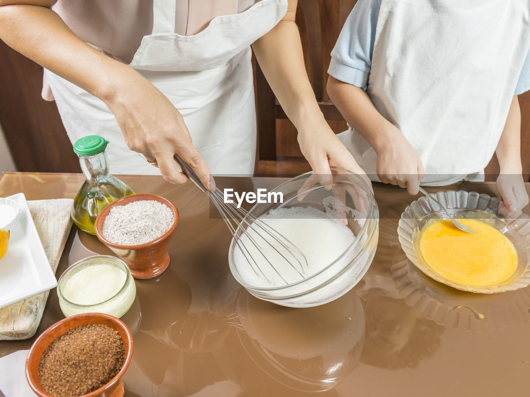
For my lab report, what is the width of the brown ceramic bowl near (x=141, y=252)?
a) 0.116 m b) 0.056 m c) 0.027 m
a
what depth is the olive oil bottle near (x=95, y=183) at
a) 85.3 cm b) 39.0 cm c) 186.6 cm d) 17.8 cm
a
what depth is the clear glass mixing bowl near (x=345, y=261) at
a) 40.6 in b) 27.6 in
b
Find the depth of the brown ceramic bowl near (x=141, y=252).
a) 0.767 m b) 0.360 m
a
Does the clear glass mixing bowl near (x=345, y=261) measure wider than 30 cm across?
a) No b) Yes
a
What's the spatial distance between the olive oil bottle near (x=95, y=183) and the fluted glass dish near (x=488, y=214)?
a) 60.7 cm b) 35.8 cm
a
